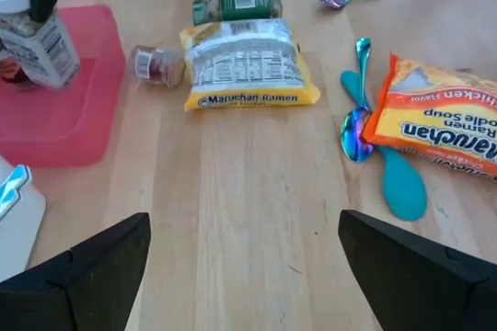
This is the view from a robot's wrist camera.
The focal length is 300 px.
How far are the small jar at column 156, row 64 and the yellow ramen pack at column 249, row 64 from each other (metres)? About 0.106 m
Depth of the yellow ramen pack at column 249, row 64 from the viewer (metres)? About 0.310 m
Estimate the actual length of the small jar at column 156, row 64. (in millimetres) About 57 mm
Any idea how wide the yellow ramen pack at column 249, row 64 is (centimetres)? About 12.9 cm
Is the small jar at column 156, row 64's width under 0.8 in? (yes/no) No
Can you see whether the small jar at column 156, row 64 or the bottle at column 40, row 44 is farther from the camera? The small jar
